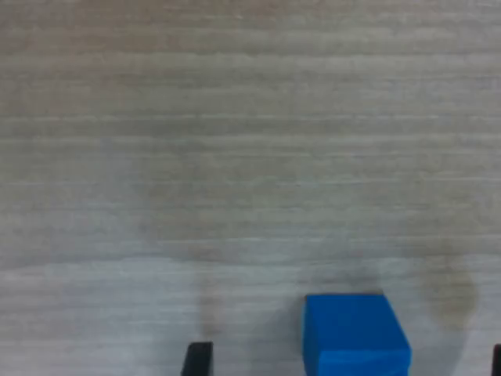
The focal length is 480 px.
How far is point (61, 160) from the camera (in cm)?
13.1
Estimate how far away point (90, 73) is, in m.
0.12
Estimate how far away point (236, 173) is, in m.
0.13
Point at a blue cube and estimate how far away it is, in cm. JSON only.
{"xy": [354, 337], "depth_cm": 13.3}
